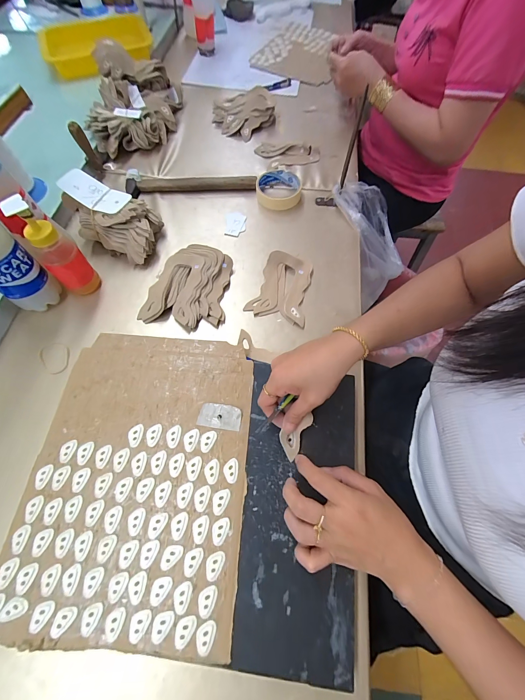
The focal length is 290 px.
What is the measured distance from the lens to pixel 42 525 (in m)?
0.300

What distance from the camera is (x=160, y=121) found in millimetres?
608

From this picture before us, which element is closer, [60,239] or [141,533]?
[141,533]

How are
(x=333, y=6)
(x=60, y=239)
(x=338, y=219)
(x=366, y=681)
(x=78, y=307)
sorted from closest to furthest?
(x=366, y=681), (x=60, y=239), (x=78, y=307), (x=338, y=219), (x=333, y=6)

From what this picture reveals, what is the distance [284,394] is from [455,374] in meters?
0.159

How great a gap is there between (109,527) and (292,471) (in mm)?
203

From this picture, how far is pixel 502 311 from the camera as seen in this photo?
0.208 meters

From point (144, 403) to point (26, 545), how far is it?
0.177m

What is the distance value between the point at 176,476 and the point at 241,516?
0.278 feet

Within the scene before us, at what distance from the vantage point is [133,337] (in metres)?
0.398

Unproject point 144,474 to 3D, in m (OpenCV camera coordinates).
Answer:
(-0.133, 0.141, 0.322)

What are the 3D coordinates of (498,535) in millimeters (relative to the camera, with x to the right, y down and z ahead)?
(152, 119, 184)

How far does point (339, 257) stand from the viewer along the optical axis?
49.9 cm

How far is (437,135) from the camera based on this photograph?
1.821 feet

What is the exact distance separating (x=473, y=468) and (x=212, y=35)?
1104 millimetres

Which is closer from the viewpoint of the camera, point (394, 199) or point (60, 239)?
point (60, 239)

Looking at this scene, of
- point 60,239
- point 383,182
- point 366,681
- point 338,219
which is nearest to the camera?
point 366,681

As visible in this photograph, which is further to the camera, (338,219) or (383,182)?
(383,182)

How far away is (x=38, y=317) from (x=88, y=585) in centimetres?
36.1

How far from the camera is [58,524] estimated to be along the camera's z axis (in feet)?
0.987

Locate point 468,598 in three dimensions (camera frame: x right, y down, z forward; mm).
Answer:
(175, 211, 243)

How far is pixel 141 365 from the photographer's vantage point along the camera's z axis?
0.379 metres

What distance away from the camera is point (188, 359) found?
0.384 m
